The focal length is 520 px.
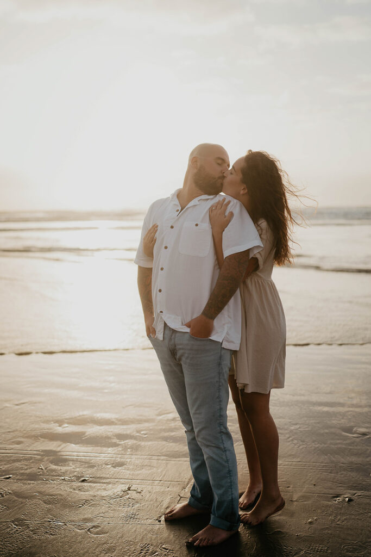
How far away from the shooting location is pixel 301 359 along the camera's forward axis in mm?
5738

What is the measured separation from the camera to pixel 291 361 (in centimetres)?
568

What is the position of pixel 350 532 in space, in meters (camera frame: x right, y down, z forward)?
(0.86, 1.32, 2.72)

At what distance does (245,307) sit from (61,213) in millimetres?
62372

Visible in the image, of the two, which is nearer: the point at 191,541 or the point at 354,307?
the point at 191,541

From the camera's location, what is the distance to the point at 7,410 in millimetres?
4312

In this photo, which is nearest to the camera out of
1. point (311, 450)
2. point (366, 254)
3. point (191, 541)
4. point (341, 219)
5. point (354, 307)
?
point (191, 541)

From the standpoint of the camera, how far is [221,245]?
261cm

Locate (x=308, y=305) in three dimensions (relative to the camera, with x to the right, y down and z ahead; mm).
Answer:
(2041, 456, 8672)

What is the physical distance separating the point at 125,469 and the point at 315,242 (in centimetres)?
1918

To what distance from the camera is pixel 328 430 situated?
398 cm

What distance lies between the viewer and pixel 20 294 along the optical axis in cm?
980

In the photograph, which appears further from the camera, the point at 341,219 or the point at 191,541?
the point at 341,219

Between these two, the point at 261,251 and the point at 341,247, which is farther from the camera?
the point at 341,247

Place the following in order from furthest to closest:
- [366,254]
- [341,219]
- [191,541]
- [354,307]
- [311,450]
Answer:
[341,219] → [366,254] → [354,307] → [311,450] → [191,541]

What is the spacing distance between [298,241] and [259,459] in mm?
20172

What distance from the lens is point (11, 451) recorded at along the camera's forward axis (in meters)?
3.64

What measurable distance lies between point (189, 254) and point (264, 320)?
0.59m

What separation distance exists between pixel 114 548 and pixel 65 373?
2.84 meters

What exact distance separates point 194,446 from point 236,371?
0.47 meters

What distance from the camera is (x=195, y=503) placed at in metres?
2.94

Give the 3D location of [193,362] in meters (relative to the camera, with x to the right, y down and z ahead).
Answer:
(0.04, 0.42, 2.62)

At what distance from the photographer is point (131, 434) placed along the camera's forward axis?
3.92 m
